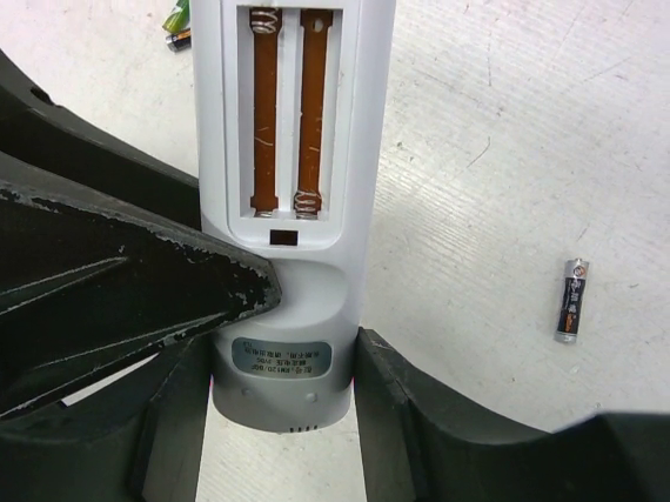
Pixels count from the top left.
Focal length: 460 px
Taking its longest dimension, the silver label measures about 1.1 in.
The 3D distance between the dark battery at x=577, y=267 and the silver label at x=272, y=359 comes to 7.5 in.
